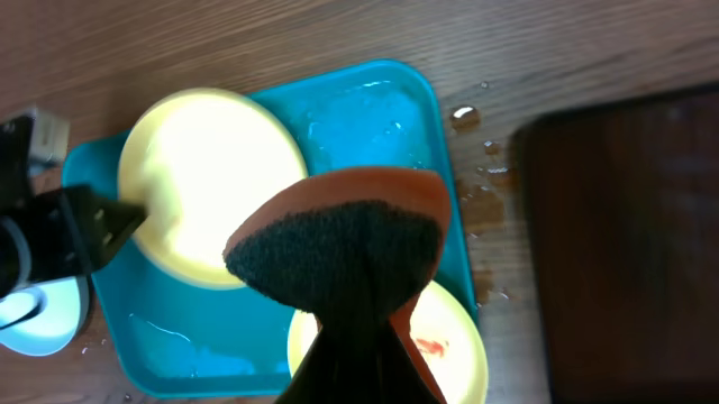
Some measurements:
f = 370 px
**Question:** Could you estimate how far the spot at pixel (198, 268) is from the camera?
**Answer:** It's roughly 36.5 centimetres from the lens.

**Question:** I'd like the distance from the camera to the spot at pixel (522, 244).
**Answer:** 31.7 centimetres or so.

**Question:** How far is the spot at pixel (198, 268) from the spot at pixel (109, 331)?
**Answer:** It's about 19.3 centimetres.

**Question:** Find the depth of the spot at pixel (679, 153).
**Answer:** Maybe 27.5 centimetres.

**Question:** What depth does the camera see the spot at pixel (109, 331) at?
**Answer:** I'd estimate 44.7 centimetres.

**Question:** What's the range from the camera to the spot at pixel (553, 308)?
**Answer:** Somewhere near 31.7 centimetres.

